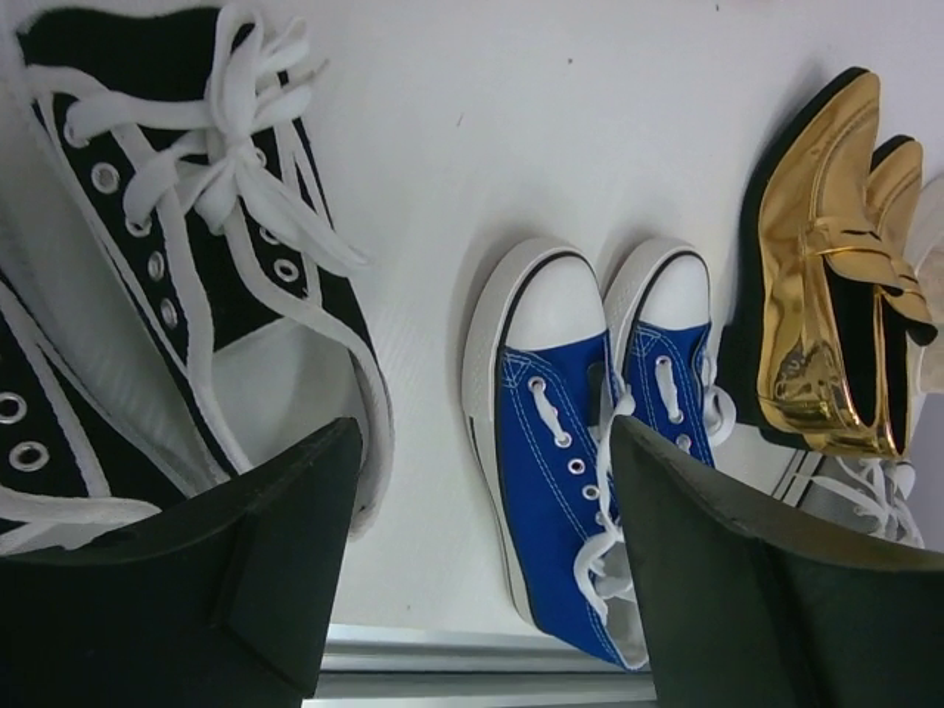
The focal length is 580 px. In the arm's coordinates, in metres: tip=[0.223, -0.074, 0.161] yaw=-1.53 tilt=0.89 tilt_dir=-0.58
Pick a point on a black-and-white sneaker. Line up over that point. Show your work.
Black-and-white sneaker: at (80, 478)
Going straight down, the gripper lands at: (355, 372)
Error right in the picture ≈ -0.089 m
Error up in the picture ≈ -0.017 m
Picture right, in the arm's axes = (cos(yaw), sin(yaw)) = (cos(-1.53), sin(-1.53)) = (0.041, -0.999)
Picture up, in the arm's axes = (-sin(yaw), cos(yaw)) = (0.999, 0.041)
Move = error right * picture right + error up * picture up = -0.089 * (0.041, -0.999) + (-0.017) * (0.999, 0.041) = (-0.021, 0.088) m
New position = tip + move = (0.223, -0.074) + (-0.021, 0.088) = (0.202, 0.014) m
Distance to move = sqrt((-0.021)^2 + 0.088^2) = 0.090 m
Already lined up (within 0.02 m)? 0.090 >= 0.02, so no
